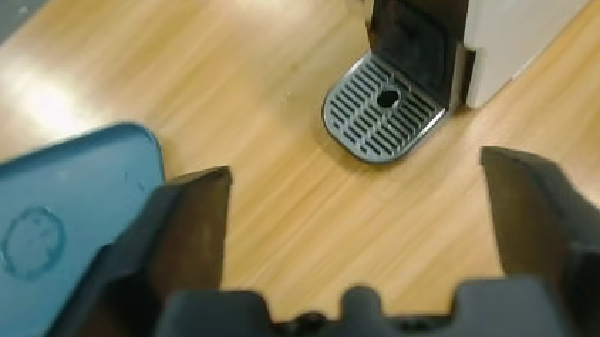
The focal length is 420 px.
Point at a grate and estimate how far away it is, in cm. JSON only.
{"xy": [378, 115], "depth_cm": 33.2}
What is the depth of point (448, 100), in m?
0.313
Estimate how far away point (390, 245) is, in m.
0.331
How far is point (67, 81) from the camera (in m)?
0.415
